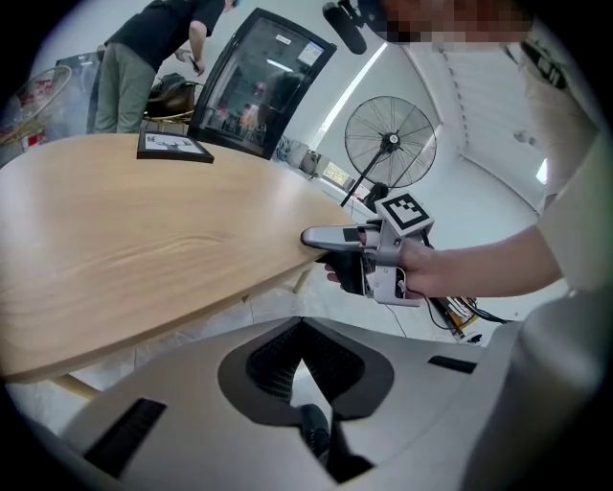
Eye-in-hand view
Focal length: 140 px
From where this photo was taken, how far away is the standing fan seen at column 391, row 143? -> I'd say 0.919 meters.
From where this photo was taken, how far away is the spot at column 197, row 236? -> I'd say 0.118 meters.
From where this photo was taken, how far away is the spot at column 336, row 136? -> I'd say 1.389 meters.
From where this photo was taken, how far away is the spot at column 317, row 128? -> I'd say 1.292 meters.
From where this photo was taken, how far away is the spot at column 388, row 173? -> I'd say 1.055 meters.
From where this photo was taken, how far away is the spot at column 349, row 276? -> I'd say 0.219 meters.
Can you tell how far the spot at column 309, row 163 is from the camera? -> 1.350 meters.
